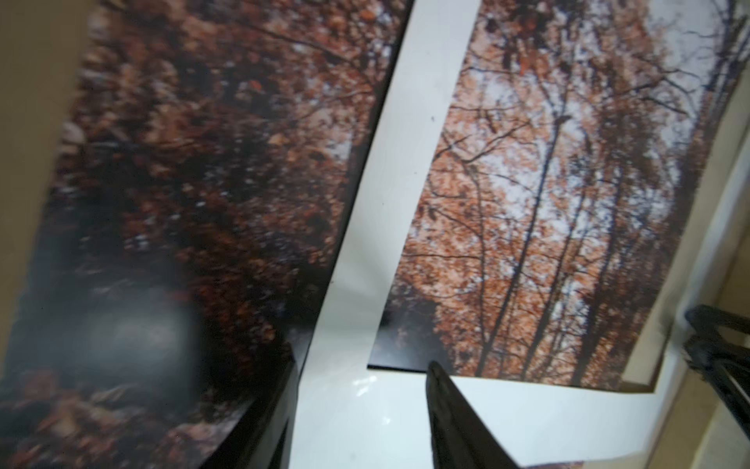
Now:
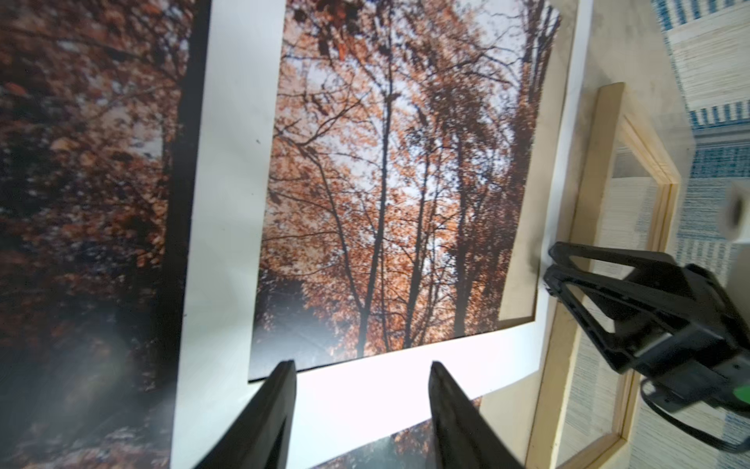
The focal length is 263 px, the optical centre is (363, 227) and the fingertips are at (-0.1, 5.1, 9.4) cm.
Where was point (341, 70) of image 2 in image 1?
[518, 86]
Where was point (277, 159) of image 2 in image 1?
[442, 174]
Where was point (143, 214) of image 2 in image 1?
[322, 213]
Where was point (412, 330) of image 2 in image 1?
[527, 376]
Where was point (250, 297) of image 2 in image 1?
[380, 302]
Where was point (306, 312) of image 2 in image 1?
[434, 336]
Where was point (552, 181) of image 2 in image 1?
[707, 233]
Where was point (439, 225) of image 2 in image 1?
[580, 268]
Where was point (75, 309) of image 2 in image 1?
[257, 293]
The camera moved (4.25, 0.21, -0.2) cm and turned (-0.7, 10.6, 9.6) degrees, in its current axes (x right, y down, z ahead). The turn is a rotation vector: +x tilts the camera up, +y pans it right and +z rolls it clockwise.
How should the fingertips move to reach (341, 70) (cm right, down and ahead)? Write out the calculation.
Same point in image 1: (518, 86)
Lens distortion: small
Corrected for the turn = (518, 86) rotated by (0.7, -10.6, -9.6) degrees = (436, 74)
Disparity in x = 436 - 341 = 95 px
Pixels from centre = 436 - 363 = 73 px
Depth = (focal length * move right - pixels from centre * move ahead) / disparity = (263 * 4.25 - 73 * (-0.2)) / 95 = (1117.75 - (-14.6)) / 95 = 1132.35 / 95 = 11.9 cm
Right of the camera: about -1.0 cm
Down from the camera: about -6.6 cm
From the fingertips = (right, down, depth) - fingertips = (-1.0, -6.6, 11.9) - (-0.1, 5.1, 9.4) = (-0.9, -11.7, 2.5) cm
Between the fingers? no
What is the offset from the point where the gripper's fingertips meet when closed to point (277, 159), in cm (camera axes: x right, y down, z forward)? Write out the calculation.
Same point in image 1: (442, 174)
Lens distortion: small
Corrected for the turn = (442, 174) rotated by (0.7, -10.6, -9.6) degrees = (382, 164)
Disparity in x = 382 - 277 = 105 px
Pixels from centre = 382 - 363 = 19 px
Depth = (focal length * move right - pixels from centre * move ahead) / disparity = (263 * 4.25 - 19 * (-0.2)) / 105 = (1117.75 - (-3.8)) / 105 = 1121.55 / 105 = 10.7 cm
Right of the camera: about -3.5 cm
Down from the camera: about -2.6 cm
From the fingertips = (right, down, depth) - fingertips = (-3.5, -2.6, 10.7) - (-0.1, 5.1, 9.4) = (-3.4, -7.7, 1.3) cm
Between the fingers? no
